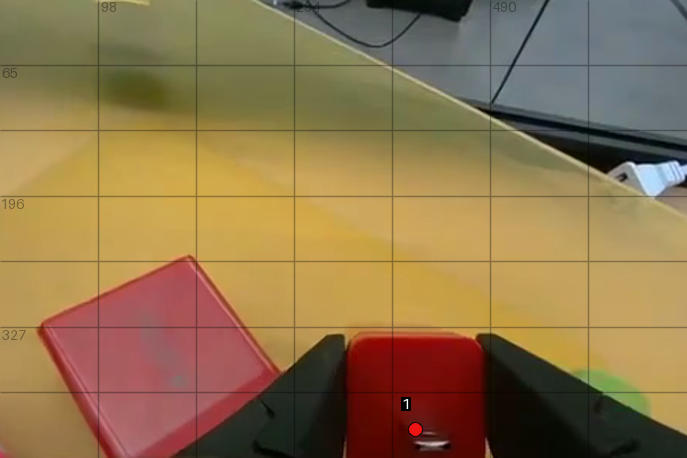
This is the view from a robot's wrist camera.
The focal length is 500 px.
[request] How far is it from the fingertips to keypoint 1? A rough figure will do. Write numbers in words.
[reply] two centimetres
